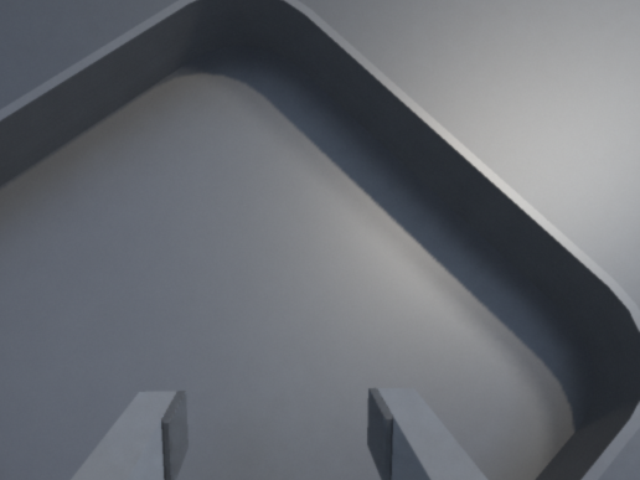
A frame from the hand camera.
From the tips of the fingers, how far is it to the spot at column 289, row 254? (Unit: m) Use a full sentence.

The gap between the jaw tips and the spot at column 289, row 254 is about 0.112 metres.

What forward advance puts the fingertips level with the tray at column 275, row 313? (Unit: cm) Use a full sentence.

The approach depth from the fingertips to the tray at column 275, row 313 is about 9.5 centimetres.

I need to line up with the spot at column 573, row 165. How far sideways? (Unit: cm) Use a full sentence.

To be in line with the spot at column 573, row 165, the fingertips should slide 14.4 centimetres to the right.

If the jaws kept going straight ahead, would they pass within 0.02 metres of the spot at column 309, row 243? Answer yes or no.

no

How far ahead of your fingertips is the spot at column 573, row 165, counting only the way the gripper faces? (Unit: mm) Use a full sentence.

The axial distance from the jaws to the spot at column 573, row 165 is 141 millimetres.

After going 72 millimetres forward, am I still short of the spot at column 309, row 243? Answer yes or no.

yes

